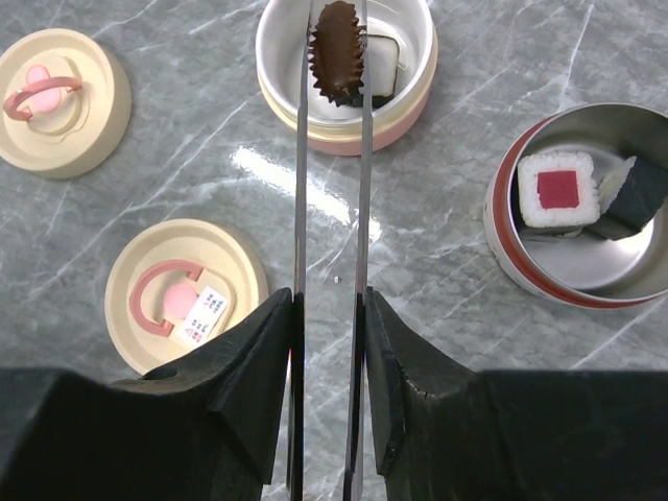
Say the depth of the red-rimmed bowl at [501, 251]. In meters, please. Roughly is fine.
Answer: 0.24m
Is the pink bowl at [397, 125] more in the foreground than the spot at pixel [161, 79]?
Answer: yes
For this image, determine the depth of the marble table at [470, 94]. In meters, please. Roughly is fine.
Answer: 0.29m
Work out how far the spot at pixel [425, 141] is from the marble table at [470, 94]. In meters, please. Roughly is fine.
Answer: 0.05m
I want the one farther from the camera, the spot at pixel [198, 367] or the spot at pixel [221, 135].
Answer: the spot at pixel [221, 135]
Work out how far the spot at pixel [425, 141] is from the camera's viewpoint. In meters, please. Roughly is fine.
Answer: 0.29m
